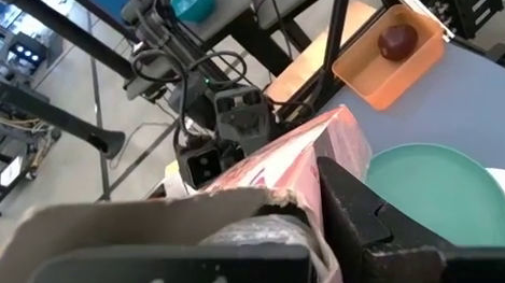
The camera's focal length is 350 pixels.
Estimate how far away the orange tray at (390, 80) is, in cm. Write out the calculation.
Real span ≈ 19.5 cm
Edge pixels: (355, 92), (429, 18)
Apparent span = √((429 - 355)² + (92 - 18)²) = 105 px
Depth = focal length × real span / apparent span = 350 × 19.5 / 105 = 65.0 cm
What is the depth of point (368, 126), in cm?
67.5
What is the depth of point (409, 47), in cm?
67.5
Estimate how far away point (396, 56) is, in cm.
68.6
